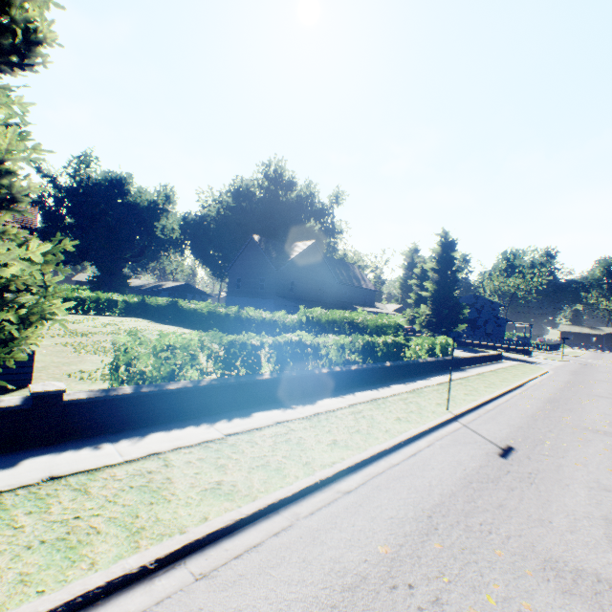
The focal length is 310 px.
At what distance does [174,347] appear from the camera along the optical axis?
7219 mm

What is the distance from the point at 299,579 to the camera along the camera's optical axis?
10.2ft

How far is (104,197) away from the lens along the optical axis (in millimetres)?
58125

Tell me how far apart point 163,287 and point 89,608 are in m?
63.9

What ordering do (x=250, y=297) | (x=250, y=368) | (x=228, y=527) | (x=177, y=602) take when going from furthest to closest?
(x=250, y=297) > (x=250, y=368) > (x=228, y=527) > (x=177, y=602)

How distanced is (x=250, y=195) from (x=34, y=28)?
2031 inches

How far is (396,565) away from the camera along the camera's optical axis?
3.38 metres

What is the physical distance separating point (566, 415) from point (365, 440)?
29.0ft

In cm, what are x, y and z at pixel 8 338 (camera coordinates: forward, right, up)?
(569, -554, -61)

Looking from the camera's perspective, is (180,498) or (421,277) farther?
(421,277)

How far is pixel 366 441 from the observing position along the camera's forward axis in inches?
252

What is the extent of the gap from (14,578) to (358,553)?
10.8 ft

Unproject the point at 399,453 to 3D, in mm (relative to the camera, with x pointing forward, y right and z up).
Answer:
(6242, 1902, -3014)

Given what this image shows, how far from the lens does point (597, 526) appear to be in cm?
445

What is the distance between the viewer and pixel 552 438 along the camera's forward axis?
807 centimetres

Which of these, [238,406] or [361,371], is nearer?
[238,406]

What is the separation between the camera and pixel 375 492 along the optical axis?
476cm

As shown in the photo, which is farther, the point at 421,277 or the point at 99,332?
the point at 421,277

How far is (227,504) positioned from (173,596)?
3.88 ft

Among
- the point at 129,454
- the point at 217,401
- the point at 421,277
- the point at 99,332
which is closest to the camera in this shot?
the point at 129,454

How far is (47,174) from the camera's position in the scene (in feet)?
182

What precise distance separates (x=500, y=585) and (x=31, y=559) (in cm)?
471

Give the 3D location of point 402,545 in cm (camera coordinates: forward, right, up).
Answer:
(370, 116, -289)
